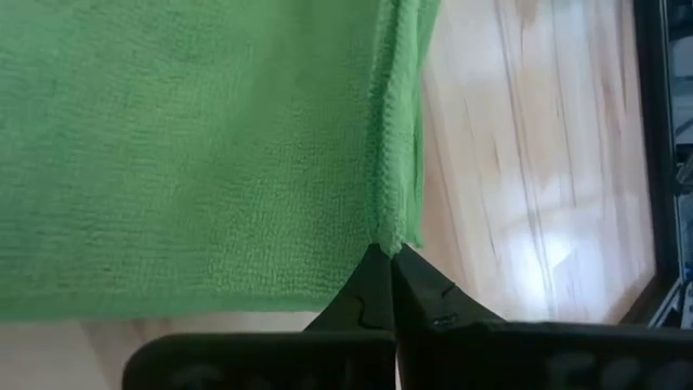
Find the distance between the point at (260, 259) and the camera.
Approx. 12.6 centimeters.
If you measured straight from the point at (260, 259) to the point at (553, 221) with a ruler, what would you get?
Approx. 22.9 centimeters.
What's the distance between the point at (476, 92) and the point at (651, 172)?
Approx. 31.7 centimeters.
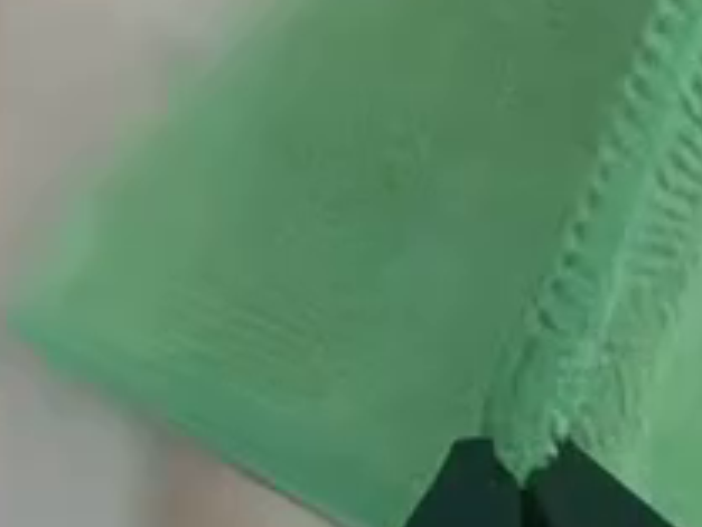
Find the distance between the point at (515, 508) and the camera.
Approx. 8.7 centimeters.
If you measured straight from the point at (263, 75) to the point at (206, 199) with a ruler, what would you get?
Approx. 2.9 centimeters.
What's the distance between the point at (85, 68) and the point at (58, 229)?
Approx. 3.2 centimeters.
